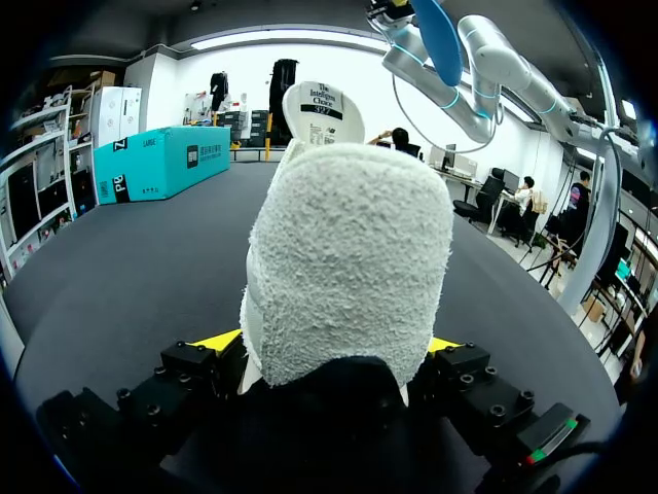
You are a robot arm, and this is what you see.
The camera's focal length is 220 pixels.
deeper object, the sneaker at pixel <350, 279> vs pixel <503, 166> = pixel <503, 166>
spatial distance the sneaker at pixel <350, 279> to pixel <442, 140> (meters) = 3.85
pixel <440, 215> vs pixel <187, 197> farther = pixel <187, 197>
